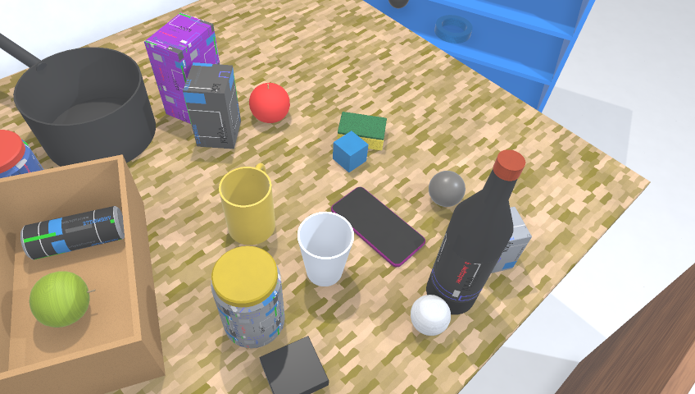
Straight-line distance, the pot located at column 83, row 98 to the spot at column 124, row 13? Use a full sentence.
The pot located at column 83, row 98 and the spot at column 124, row 13 sit about 252 mm from each other.
How far is the cup located at column 324, row 242 from the box located at column 212, row 105? Use a full sentence.
Going straight from the cup located at column 324, row 242 to the box located at column 212, row 105 covers 302 mm.
For the spot at column 124, row 13 and the cup located at column 324, row 242, whose distance to the camera is larger? Use a full sentence.
Between the spot at column 124, row 13 and the cup located at column 324, row 242, the one lying at greater depth is the spot at column 124, row 13.
Which is at a greater distance from the camera, the ball located at column 430, row 315 or the box located at column 212, row 105? Use a full sentence.
Comparing the box located at column 212, row 105 and the ball located at column 430, row 315, the more distant object is the box.
How much distance lies between the spot at column 660, row 265 and the ball located at column 430, row 315, point to point? Use a full sentence.
The distance of the spot at column 660, row 265 from the ball located at column 430, row 315 is about 1260 mm.
Tell which is farther away: the spot at column 82, row 222 or the pot located at column 83, row 98. Use a full sentence.
Checking the spot at column 82, row 222 against the pot located at column 83, row 98, the farther from the camera turns out to be the pot located at column 83, row 98.
Of the spot at column 161, row 61 and the spot at column 448, row 16, which has the smaller depth? Use a full sentence.
Looking at the spot at column 161, row 61 and the spot at column 448, row 16, the camera sits closer to the spot at column 161, row 61.
